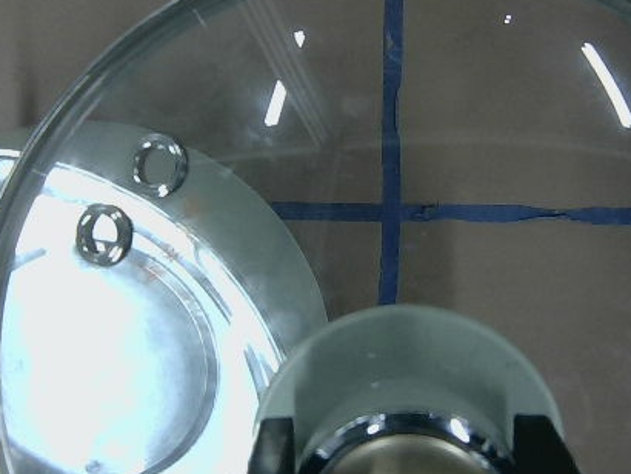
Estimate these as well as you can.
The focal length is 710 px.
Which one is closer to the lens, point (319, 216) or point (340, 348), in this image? Going with point (340, 348).
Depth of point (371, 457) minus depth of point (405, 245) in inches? I'd say -10.3 in.
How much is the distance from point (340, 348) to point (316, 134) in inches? Looks like 9.5 in.
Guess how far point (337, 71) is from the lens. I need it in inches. Around 14.8 in.
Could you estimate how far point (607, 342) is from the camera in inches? The camera is 15.5 in from point (607, 342).
